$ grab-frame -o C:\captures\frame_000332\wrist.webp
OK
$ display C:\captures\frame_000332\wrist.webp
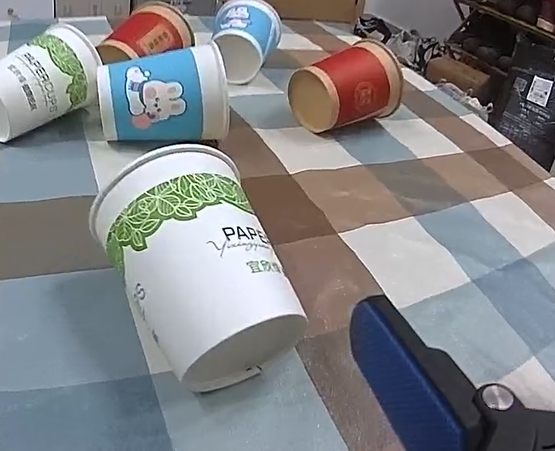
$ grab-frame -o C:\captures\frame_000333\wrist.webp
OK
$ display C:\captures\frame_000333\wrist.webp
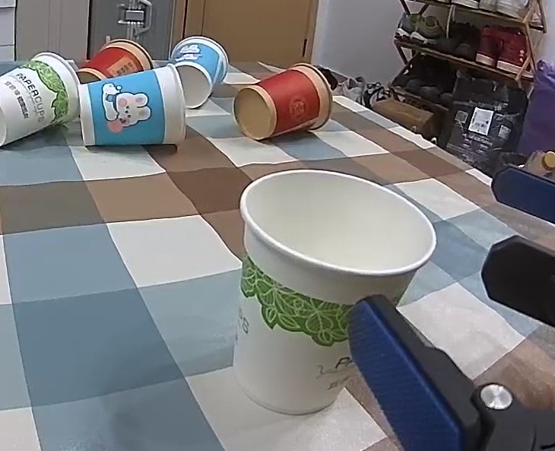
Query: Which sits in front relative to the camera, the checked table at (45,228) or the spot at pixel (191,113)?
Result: the checked table at (45,228)
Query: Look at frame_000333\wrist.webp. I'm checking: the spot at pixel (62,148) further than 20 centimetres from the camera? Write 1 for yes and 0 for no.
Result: 1
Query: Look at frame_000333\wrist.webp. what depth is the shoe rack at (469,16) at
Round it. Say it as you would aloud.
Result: one hundred eighty-one centimetres
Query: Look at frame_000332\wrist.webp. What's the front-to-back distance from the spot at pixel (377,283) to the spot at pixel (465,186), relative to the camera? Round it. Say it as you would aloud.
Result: eleven centimetres
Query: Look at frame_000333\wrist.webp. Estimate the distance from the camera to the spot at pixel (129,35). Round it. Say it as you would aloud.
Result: one hundred seventy-four centimetres
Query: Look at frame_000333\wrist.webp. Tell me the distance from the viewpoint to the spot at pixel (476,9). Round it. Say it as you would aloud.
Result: one hundred sixty-six centimetres
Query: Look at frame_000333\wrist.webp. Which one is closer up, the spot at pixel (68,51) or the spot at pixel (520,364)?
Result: the spot at pixel (520,364)
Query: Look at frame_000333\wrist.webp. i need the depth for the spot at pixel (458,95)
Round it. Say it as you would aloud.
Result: one hundred seventy-four centimetres
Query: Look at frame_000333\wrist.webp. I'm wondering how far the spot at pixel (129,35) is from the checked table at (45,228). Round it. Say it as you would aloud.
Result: one hundred seventy-three centimetres
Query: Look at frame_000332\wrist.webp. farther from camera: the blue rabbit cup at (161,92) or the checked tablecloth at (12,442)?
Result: the blue rabbit cup
